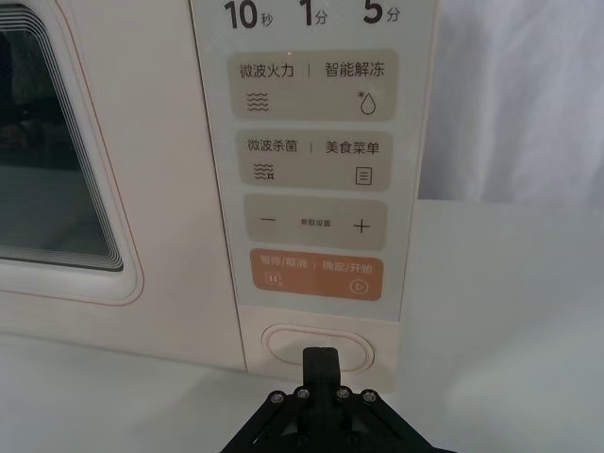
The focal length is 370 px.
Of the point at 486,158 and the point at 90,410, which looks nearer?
the point at 90,410

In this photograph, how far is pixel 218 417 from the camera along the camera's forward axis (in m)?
0.202

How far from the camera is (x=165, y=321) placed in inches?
8.04

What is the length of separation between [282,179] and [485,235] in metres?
0.283

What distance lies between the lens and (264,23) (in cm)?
11.9

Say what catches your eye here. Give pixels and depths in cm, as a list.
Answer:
- orange rectangular key (316, 274): 16.5 cm
- wide cream pill-shaped button (284, 344): 19.2 cm

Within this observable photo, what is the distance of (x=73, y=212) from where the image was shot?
7.35 inches

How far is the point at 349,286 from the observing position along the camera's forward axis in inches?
6.47

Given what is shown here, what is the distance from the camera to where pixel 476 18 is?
40.2 cm

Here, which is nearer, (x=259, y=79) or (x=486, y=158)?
(x=259, y=79)

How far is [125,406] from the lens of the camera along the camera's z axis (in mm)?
209

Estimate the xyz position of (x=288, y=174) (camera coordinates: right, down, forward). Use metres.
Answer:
(-0.005, -0.021, 0.144)

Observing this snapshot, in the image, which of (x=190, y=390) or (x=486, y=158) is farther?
(x=486, y=158)

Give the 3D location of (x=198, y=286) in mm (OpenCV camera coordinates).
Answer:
(-51, 29, 185)

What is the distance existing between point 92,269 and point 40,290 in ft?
0.139

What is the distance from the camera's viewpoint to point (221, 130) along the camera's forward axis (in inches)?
5.55

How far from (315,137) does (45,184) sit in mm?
140

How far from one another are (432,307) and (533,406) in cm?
8.7
